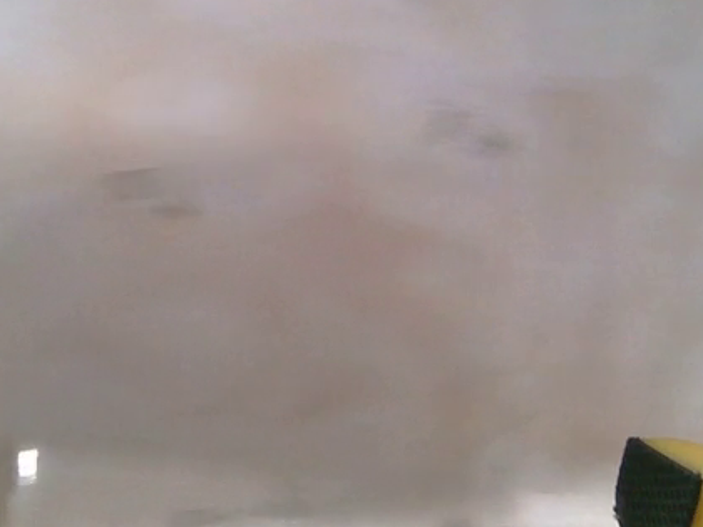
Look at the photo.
[request] Find the depth of point 307,504. Answer in a sentence.
[reply] Relative to the camera, point 307,504 sits at a depth of 113 mm.
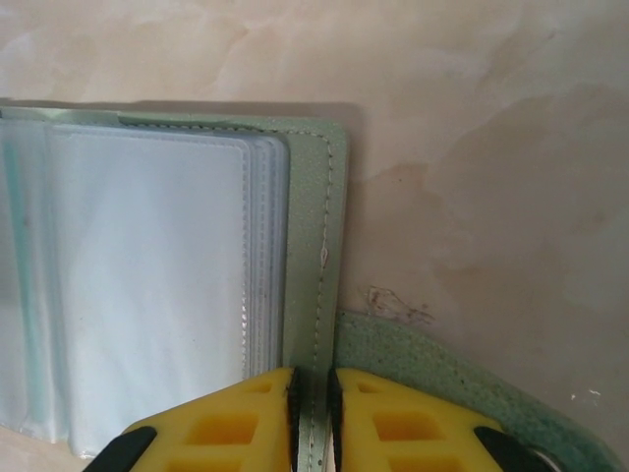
[request] Find the depth of point 572,92. Answer in a sentence.
[reply] Relative to the camera, point 572,92 sits at a depth of 67 mm.
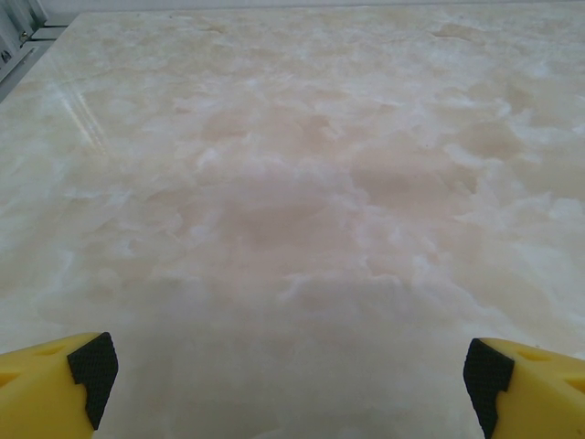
[request] Find the depth of point 581,178. Answer in a sentence.
[reply] Relative to the camera, point 581,178 sits at a depth of 203 mm.
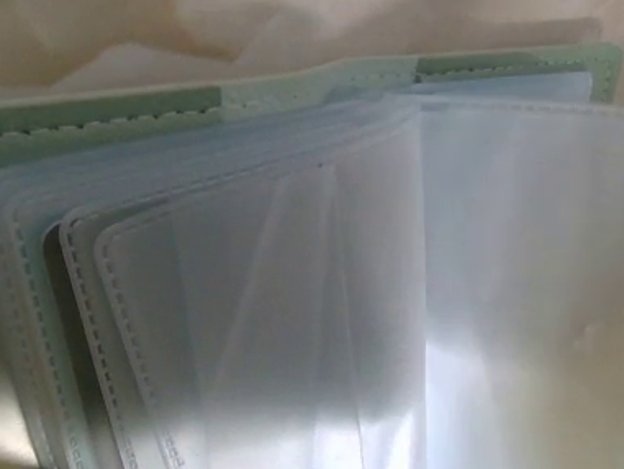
[request] Find the depth of point 467,64. Answer in a sentence.
[reply] Relative to the camera, point 467,64 sits at a depth of 124 mm.
